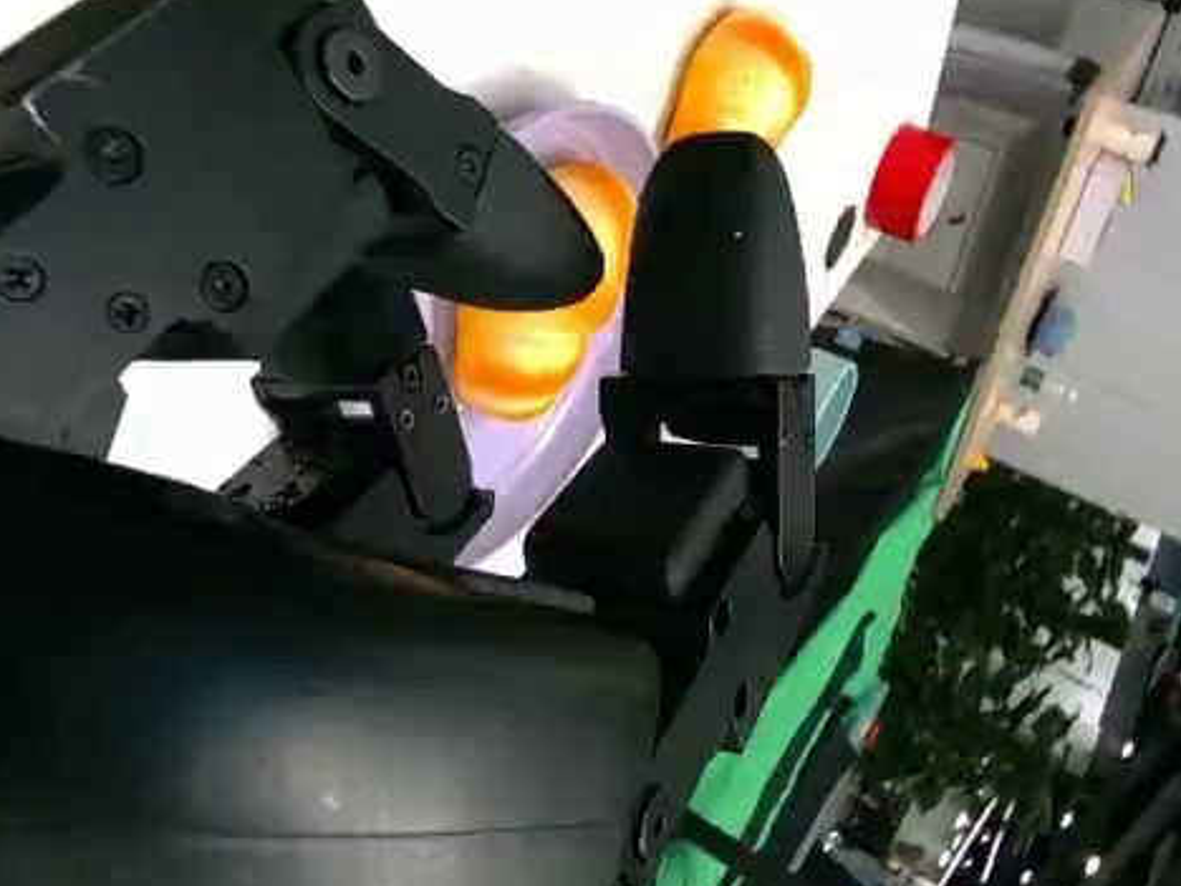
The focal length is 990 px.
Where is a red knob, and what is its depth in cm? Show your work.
Location: (904, 185)
Edges: (888, 236), (928, 130)
Span in pixels = √((928 - 888)² + (236 - 130)²) = 113 px
Physical span ≈ 9.5 cm
Distance = focal length × physical span / span in pixels = 990 × 9.5 / 113 = 83.2 cm
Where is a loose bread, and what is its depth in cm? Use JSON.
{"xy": [740, 74], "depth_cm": 45.4}
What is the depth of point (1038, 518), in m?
3.93
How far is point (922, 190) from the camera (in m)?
0.83
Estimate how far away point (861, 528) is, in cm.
110.1
